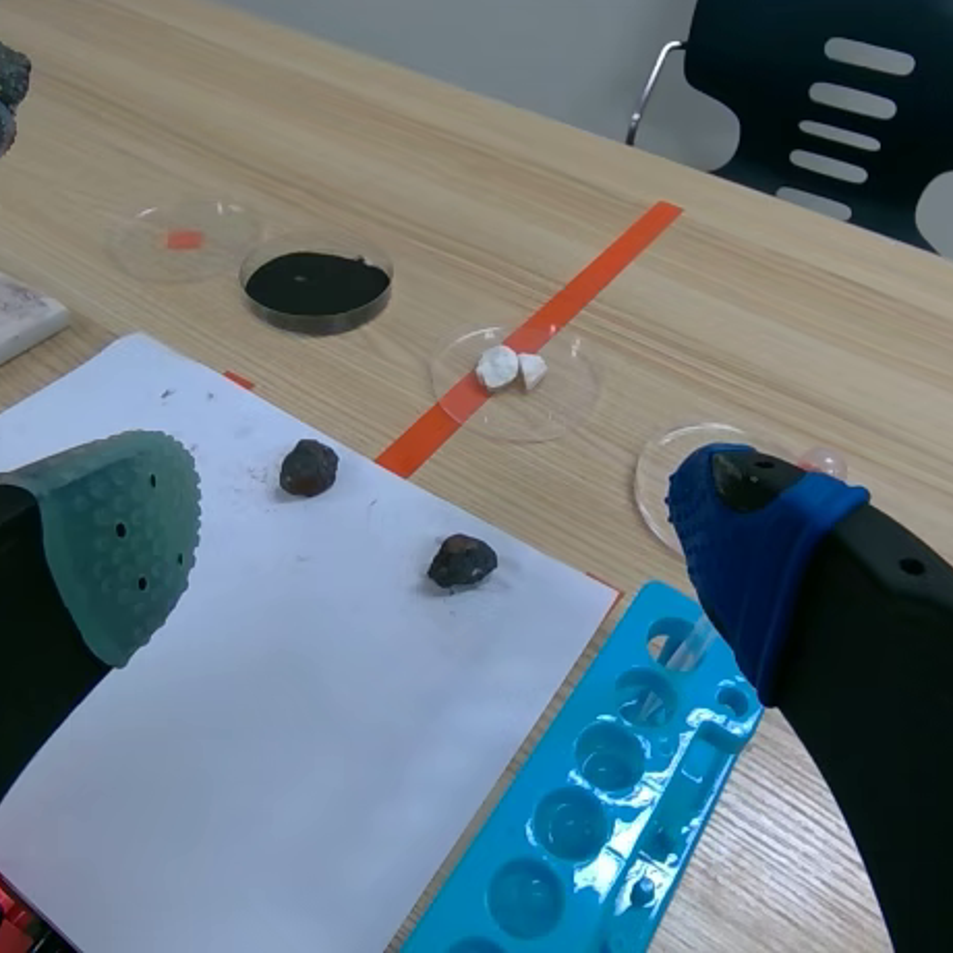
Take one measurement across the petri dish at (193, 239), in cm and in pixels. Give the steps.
Real size ~ 9.2 cm
Opposite edges: (108, 240), (257, 240)
Apparent size = 257 - 108 = 149 px
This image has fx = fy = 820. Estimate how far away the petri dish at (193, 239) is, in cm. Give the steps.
Depth = focal length * real size / apparent size = 820 * 9.2 / 149 = 50.6 cm
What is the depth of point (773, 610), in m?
0.100
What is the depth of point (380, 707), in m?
0.307
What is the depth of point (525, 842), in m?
0.246
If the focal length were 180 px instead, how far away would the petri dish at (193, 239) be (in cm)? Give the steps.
Depth = focal length * real size / apparent size = 180 * 9.2 / 149 = 11.1 cm
